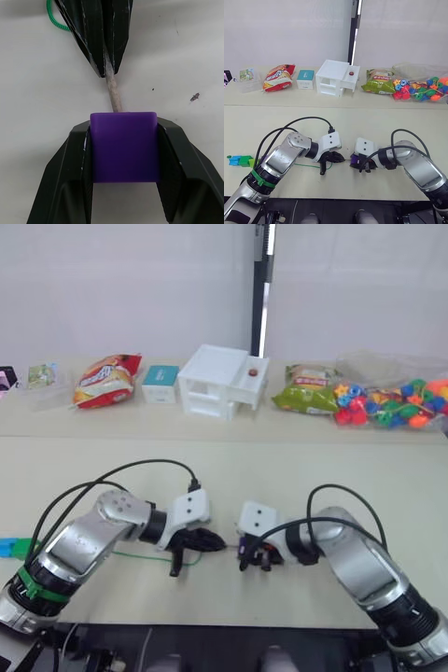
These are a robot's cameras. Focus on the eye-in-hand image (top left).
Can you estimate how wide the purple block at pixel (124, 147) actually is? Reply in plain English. Roughly 0.027 metres.
